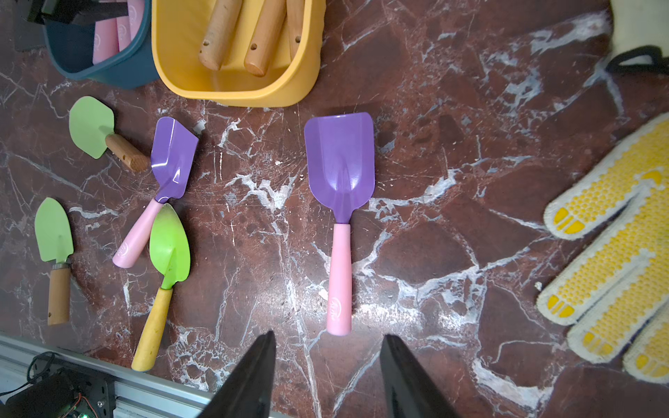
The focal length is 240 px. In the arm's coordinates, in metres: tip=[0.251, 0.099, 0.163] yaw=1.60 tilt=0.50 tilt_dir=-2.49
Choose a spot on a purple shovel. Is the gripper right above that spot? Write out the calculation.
Purple shovel: at (340, 169)
Where the gripper would land: (374, 251)
Offset right in the picture ~ -0.034 m
Offset up in the picture ~ 0.079 m
Picture right, in the arm's axes = (cos(yaw), sin(yaw)) = (cos(1.60), sin(1.60)) = (-0.029, 1.000)
Picture up, in the arm's axes = (-sin(yaw), cos(yaw)) = (-1.000, -0.029)
Move = offset right * picture right + offset up * picture up = -0.034 * (-0.029, 1.000) + 0.079 * (-1.000, -0.029) = (-0.078, -0.036) m
Target = tip + move = (0.251, 0.099) + (-0.078, -0.036) = (0.173, 0.063) m
Length of the move = sqrt((-0.078)**2 + (-0.036)**2) = 0.086 m
Lined up (within 0.02 m)? 0.086 >= 0.02, so no
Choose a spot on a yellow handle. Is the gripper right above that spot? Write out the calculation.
Yellow handle: at (153, 329)
Where the gripper would land: (374, 251)
Offset right in the picture ~ -0.286 m
Offset up in the picture ~ -0.114 m
Picture right, in the arm's axes = (cos(yaw), sin(yaw)) = (cos(1.60), sin(1.60)) = (-0.029, 1.000)
Picture up, in the arm's axes = (-sin(yaw), cos(yaw)) = (-1.000, -0.029)
Move = offset right * picture right + offset up * picture up = -0.286 * (-0.029, 1.000) + (-0.114) * (-1.000, -0.029) = (0.122, -0.283) m
Target = tip + move = (0.251, 0.099) + (0.122, -0.283) = (0.373, -0.184) m
Length of the move = sqrt(0.122**2 + (-0.283)**2) = 0.308 m
Lined up (within 0.02 m)? 0.308 >= 0.02, so no
